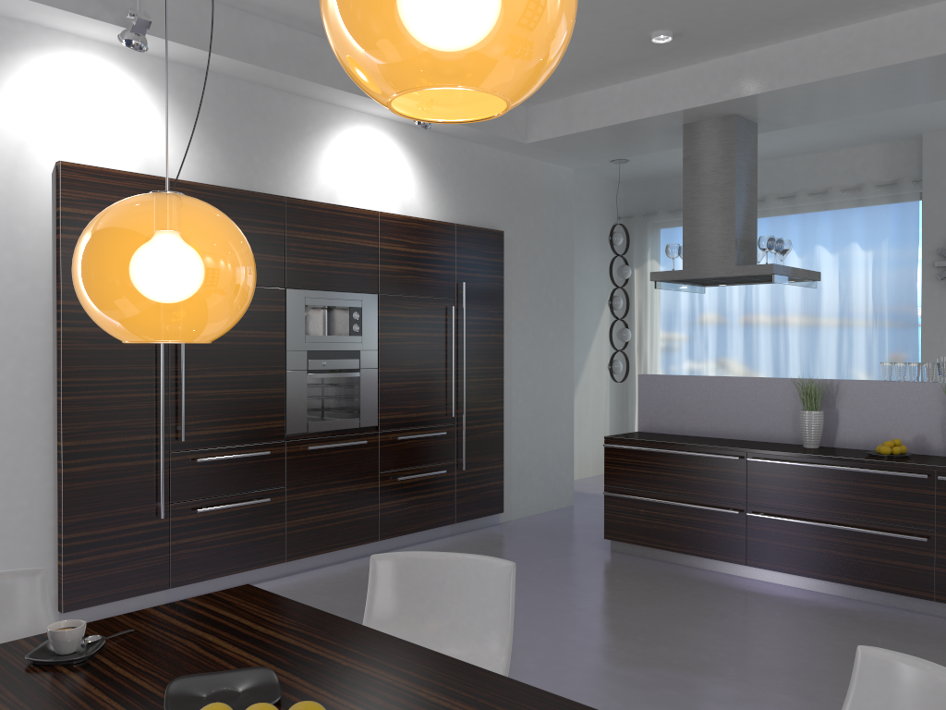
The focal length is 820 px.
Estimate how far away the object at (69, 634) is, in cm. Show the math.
Edge pixels: (47, 633), (84, 633)
True size ≈ 9.0 cm
Size in the image = 84 − 47 = 37 px
Distance from the camera = focal length × true size ÷ size in the image = 820 × 9.0 ÷ 37 = 199.5 cm
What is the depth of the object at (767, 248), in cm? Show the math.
Edge pixels: (766, 235), (766, 264)
True size ≈ 20.6 cm
Size in the image = 264 − 235 = 29 px
Distance from the camera = focal length × true size ÷ size in the image = 820 × 20.6 ÷ 29 = 582.5 cm
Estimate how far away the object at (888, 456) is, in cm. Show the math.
Edge pixels: (866, 454), (909, 456)
True size ≈ 26.2 cm
Size in the image = √((909 − 866)² + (456 − 454)²) = 43 px
Distance from the camera = focal length × true size ÷ size in the image = 820 × 26.2 ÷ 43 = 499.6 cm
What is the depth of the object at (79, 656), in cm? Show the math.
Edge pixels: (25, 658), (105, 639)
True size ≈ 19.7 cm
Size in the image = √((105 − 25)² + (658 − 639)²) = 82 px
Distance from the camera = focal length × true size ÷ size in the image = 820 × 19.7 ÷ 82 = 197.0 cm
